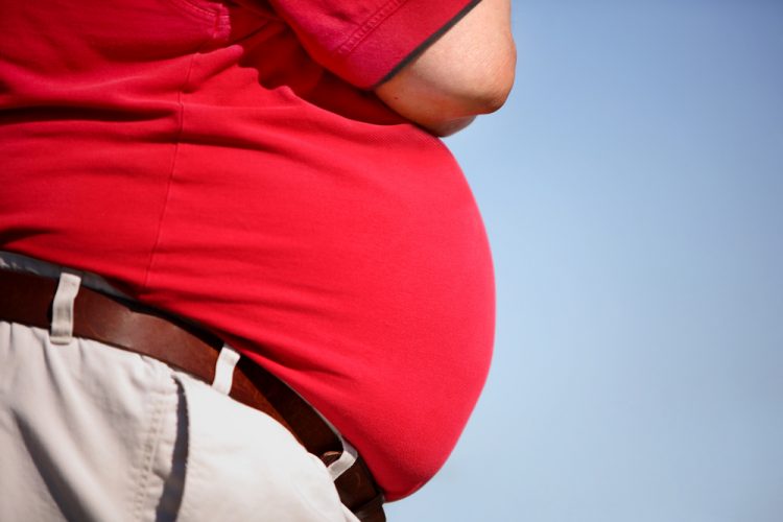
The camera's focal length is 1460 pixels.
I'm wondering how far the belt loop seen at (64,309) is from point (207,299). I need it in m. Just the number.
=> 0.105
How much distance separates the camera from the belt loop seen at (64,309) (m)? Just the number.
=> 1.069
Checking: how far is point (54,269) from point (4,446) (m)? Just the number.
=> 0.134
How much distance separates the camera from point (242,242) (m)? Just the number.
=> 1.090
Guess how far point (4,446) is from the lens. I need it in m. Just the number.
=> 1.069
